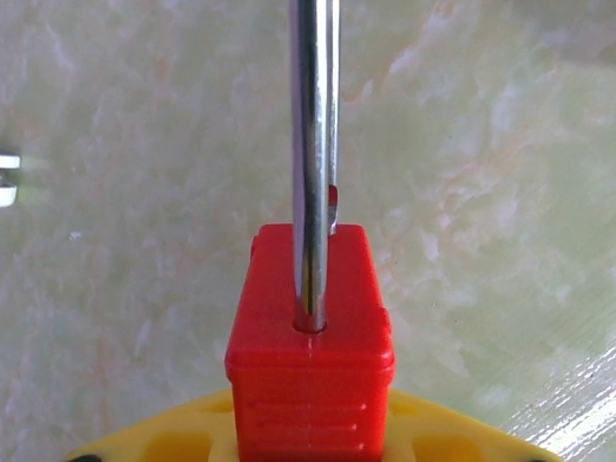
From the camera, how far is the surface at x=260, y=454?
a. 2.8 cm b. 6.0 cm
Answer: b
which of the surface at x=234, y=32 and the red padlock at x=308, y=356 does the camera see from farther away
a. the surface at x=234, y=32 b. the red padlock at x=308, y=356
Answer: a
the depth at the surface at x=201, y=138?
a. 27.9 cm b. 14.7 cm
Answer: a
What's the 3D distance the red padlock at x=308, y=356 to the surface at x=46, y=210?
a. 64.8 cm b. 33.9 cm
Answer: b
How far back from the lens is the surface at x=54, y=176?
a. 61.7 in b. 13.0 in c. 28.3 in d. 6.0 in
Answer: b
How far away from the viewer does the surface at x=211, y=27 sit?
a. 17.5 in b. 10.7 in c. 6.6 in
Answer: b
